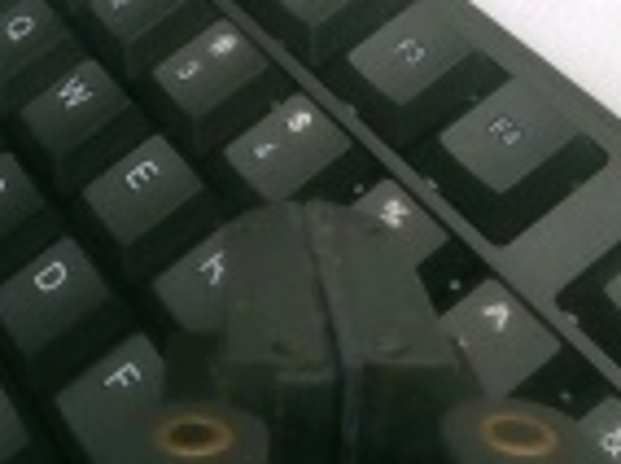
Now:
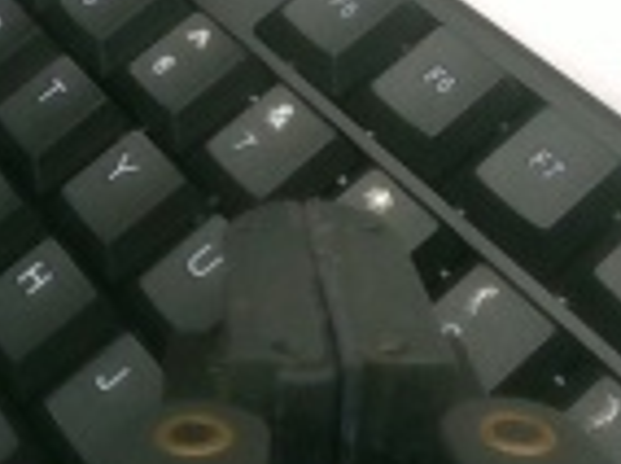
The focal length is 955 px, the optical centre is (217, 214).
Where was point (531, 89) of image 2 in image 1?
out of view
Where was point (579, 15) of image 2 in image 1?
out of view
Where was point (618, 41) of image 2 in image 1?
out of view
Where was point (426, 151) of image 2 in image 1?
out of view
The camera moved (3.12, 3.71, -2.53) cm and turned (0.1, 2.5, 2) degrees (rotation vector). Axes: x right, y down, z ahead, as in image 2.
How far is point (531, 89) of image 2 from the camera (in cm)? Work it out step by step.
In image 1: out of view, so can't triangulate
Estimated depth ~ 12.7 cm
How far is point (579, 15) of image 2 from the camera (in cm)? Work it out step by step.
In image 1: out of view, so can't triangulate
Estimated depth ~ 15.6 cm
